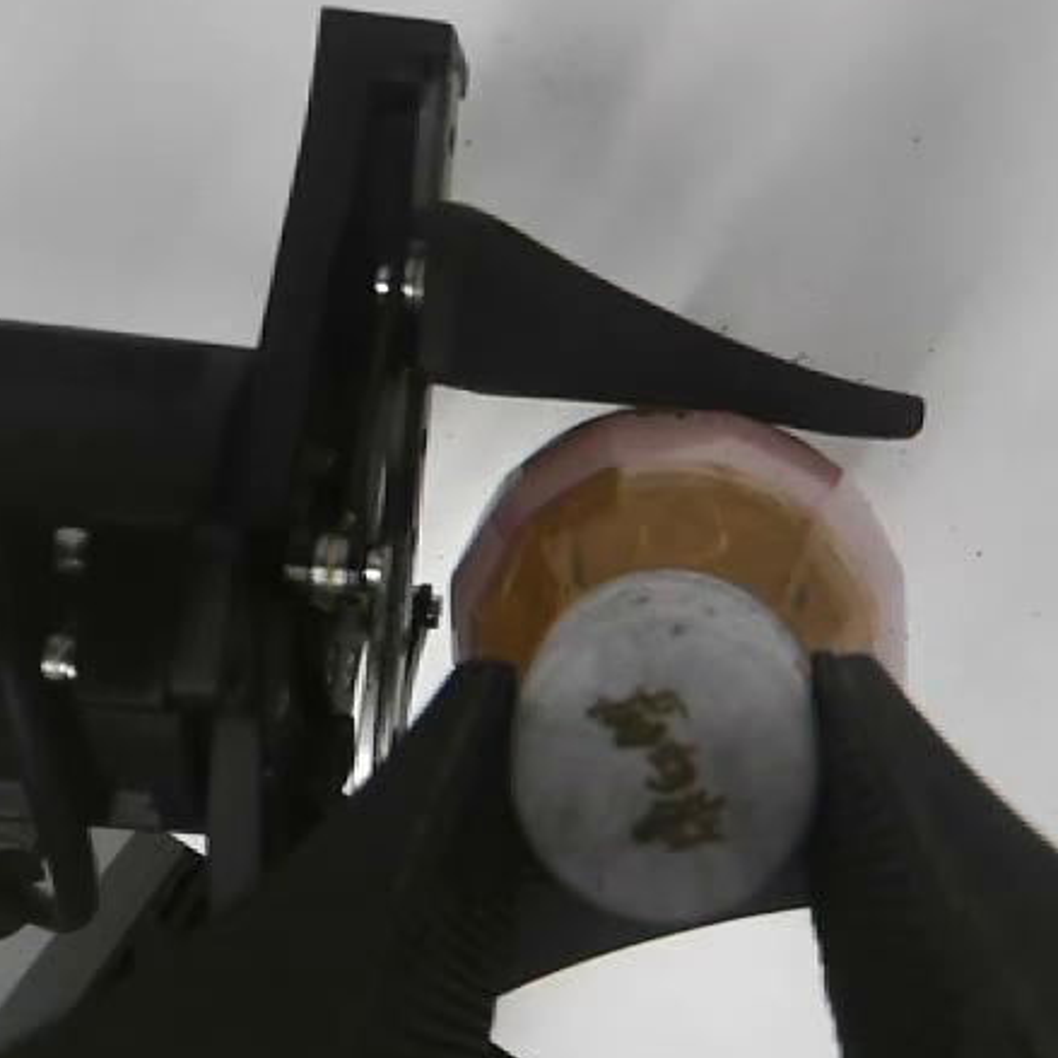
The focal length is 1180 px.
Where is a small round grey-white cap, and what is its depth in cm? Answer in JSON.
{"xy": [668, 743], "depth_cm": 10.5}
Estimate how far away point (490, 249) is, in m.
0.150
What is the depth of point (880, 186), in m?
0.305
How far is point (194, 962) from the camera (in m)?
0.070
